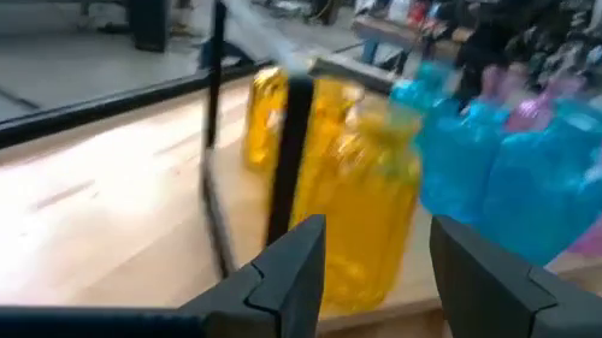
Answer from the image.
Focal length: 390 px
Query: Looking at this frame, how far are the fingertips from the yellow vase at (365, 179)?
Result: 10.0 centimetres
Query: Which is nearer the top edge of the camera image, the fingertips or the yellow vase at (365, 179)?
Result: the yellow vase at (365, 179)
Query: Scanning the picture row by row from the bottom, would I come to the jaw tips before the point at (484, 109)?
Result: yes
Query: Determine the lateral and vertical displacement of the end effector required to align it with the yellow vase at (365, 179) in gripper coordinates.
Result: 0.1 centimetres left, 2.4 centimetres down
